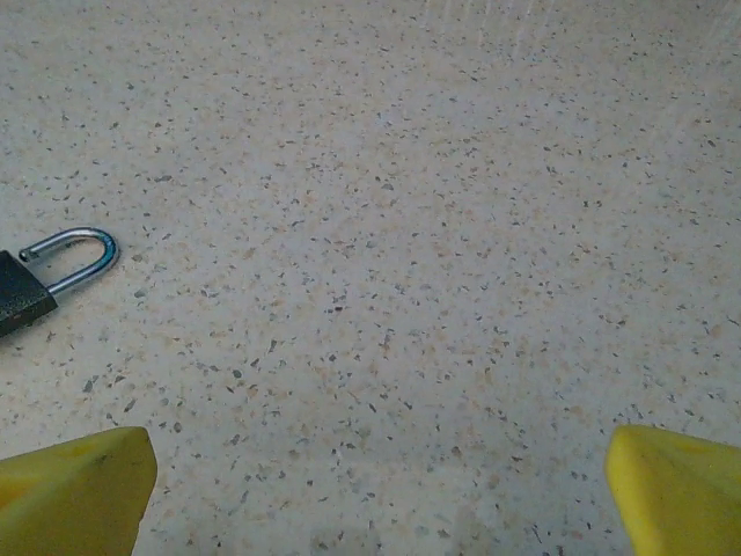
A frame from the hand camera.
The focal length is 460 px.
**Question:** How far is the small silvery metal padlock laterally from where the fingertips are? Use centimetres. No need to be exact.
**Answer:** 12 to the left

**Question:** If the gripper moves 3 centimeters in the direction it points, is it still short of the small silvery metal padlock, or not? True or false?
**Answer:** True

